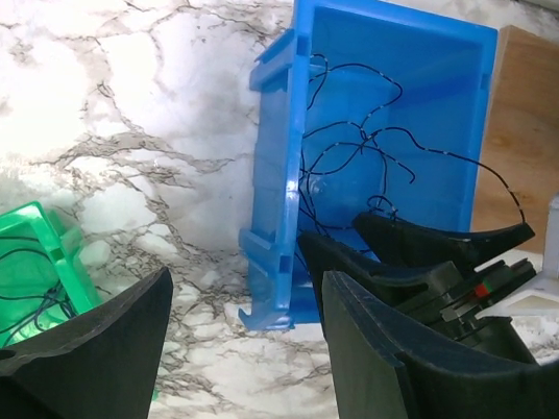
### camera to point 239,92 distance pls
From where the picture was taken, point 239,92 is about 35.3 centimetres away.

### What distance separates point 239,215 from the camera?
Point 239,215 sits 36.3 centimetres from the camera.

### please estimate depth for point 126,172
The distance between the camera and point 126,172 comes out to 32.9 centimetres.

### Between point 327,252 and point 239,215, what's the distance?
distance from point 327,252 to point 239,215 is roughly 11.8 centimetres

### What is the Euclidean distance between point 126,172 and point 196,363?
A string stretched from point 126,172 to point 196,363 would measure 18.0 centimetres.

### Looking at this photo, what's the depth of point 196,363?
Point 196,363 has a depth from the camera of 36.3 centimetres.

